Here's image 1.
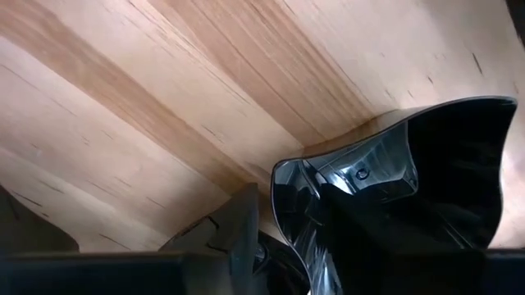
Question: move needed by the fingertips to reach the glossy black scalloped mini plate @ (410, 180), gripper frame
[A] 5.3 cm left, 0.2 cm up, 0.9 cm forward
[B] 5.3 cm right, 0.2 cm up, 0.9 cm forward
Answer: B

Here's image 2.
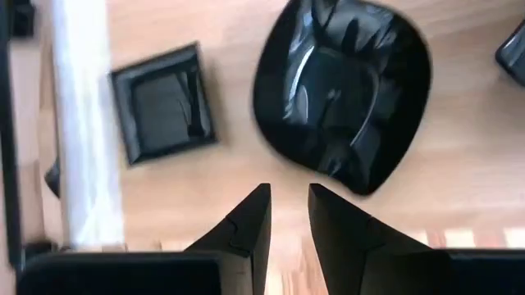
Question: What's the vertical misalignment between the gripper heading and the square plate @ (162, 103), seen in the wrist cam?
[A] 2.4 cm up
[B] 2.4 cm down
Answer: A

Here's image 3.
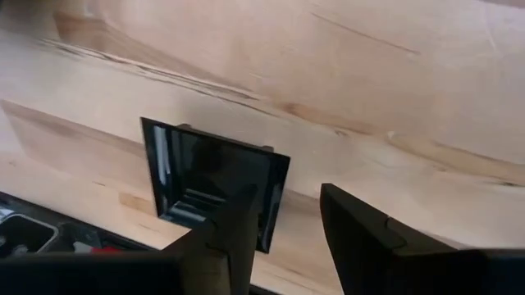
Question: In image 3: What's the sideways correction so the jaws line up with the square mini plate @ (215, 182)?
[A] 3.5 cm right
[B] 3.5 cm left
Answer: B

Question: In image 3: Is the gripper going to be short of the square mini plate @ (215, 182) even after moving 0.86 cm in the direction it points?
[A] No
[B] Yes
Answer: B

